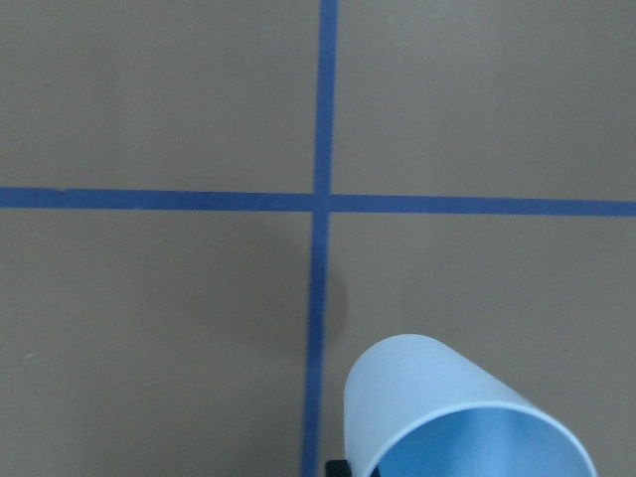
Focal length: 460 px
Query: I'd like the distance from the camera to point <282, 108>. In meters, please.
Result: 0.254m
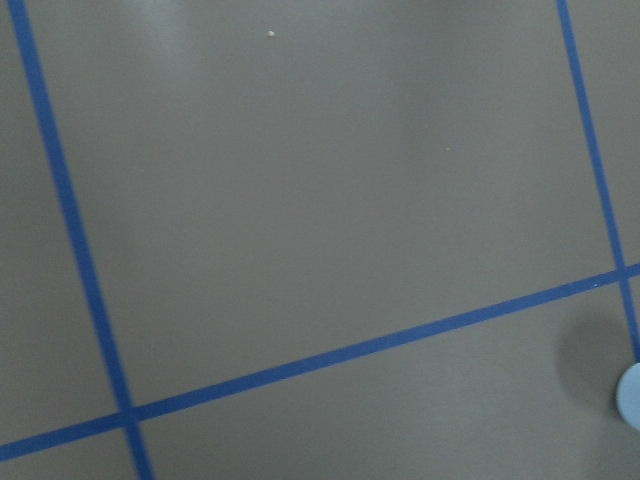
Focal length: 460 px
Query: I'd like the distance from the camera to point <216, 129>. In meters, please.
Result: 0.316m
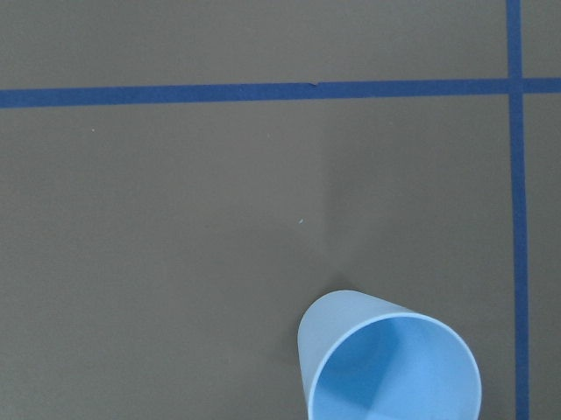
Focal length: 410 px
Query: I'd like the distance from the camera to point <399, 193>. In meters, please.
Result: 0.259m
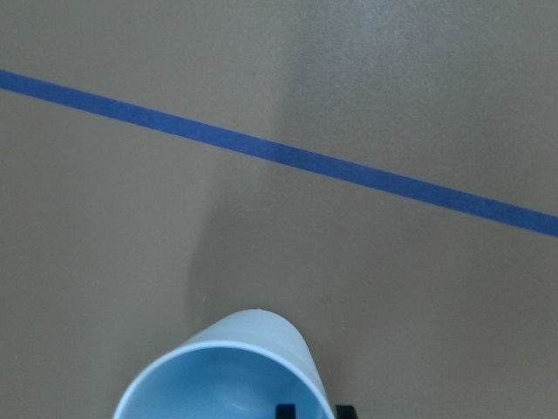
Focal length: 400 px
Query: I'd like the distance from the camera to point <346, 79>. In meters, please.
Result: 0.205m
